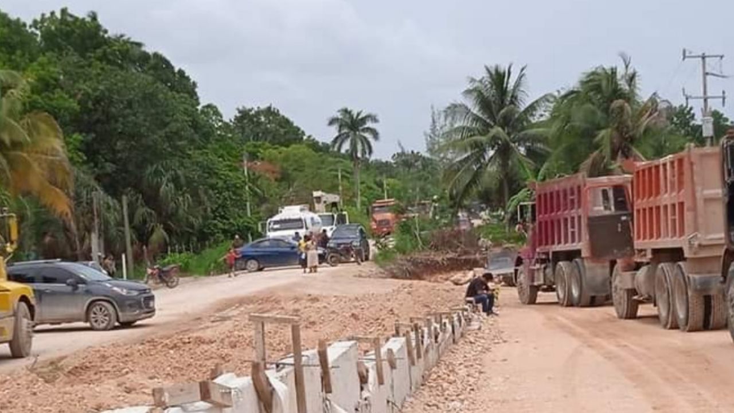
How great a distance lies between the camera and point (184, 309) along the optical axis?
27891 mm

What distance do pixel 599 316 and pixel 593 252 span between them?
165cm

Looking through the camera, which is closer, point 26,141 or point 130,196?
point 26,141

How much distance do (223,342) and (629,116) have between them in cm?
3406

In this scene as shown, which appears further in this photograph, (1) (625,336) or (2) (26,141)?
(2) (26,141)

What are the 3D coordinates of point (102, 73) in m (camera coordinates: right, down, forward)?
(-12.06, -6.09, 53.12)

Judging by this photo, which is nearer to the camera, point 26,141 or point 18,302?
point 18,302

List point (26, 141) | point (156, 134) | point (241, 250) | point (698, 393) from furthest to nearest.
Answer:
point (156, 134) → point (241, 250) → point (26, 141) → point (698, 393)

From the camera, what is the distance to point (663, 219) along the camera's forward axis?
20.4 m

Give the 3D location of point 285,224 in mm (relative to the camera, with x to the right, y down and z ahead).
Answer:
(-3444, 767, 49375)

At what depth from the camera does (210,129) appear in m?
65.4

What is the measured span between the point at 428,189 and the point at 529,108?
10.2 metres

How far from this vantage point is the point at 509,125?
56.2 m

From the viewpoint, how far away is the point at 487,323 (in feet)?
79.0

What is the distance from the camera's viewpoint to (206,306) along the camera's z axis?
92.0 feet

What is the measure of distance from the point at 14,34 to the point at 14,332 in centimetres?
3716

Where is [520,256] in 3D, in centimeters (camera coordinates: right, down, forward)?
(425, 137, 3209)

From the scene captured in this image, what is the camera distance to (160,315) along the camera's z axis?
26422mm

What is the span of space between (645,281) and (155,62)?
1932 inches

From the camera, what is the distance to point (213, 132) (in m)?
67.2

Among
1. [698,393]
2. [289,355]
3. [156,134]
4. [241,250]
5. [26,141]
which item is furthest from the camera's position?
[156,134]

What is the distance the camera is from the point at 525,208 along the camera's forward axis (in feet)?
105

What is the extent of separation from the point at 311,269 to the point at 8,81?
38.1ft
